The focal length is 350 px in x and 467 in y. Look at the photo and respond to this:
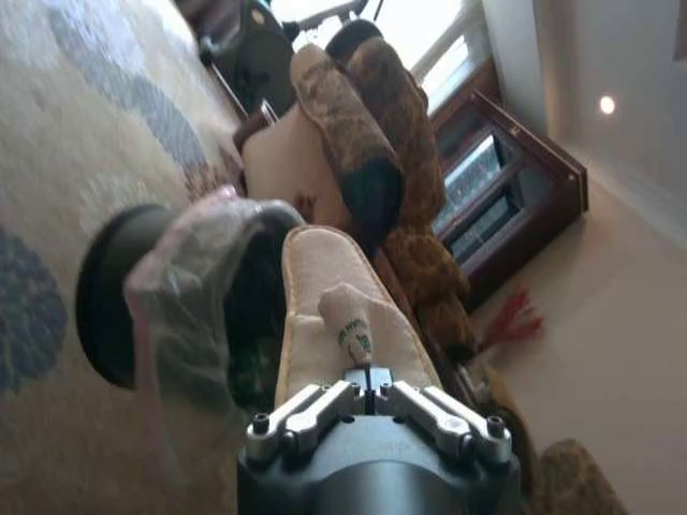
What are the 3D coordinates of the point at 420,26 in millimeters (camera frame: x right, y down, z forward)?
(733, -1852, 3620)

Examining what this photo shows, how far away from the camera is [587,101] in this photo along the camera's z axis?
2.984 metres

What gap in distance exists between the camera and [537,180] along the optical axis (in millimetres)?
3037

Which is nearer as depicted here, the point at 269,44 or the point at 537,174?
the point at 269,44

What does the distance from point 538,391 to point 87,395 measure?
2842mm

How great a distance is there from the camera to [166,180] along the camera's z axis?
3.737 ft

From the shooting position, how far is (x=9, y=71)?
75.7cm

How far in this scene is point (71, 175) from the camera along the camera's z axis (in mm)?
773

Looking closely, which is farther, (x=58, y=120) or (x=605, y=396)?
(x=605, y=396)

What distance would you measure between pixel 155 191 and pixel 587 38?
10.275ft

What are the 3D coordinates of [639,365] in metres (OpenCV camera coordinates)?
(2.013, 0.531, 2.420)

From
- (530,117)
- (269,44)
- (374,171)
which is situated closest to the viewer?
(374,171)

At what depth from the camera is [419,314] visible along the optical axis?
1.762 metres

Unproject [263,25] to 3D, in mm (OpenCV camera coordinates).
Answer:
(-580, -1202, 2335)

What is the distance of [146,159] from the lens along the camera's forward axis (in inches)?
42.80

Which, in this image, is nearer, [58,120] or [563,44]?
[58,120]

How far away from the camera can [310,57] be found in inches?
61.49

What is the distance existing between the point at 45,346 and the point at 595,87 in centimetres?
357.7

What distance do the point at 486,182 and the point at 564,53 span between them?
3.294ft

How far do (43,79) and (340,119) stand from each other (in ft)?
2.584

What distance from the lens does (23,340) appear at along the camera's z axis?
0.526m

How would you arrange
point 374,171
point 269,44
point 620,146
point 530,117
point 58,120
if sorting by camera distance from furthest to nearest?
point 530,117
point 620,146
point 269,44
point 374,171
point 58,120

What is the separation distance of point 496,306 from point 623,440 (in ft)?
3.610
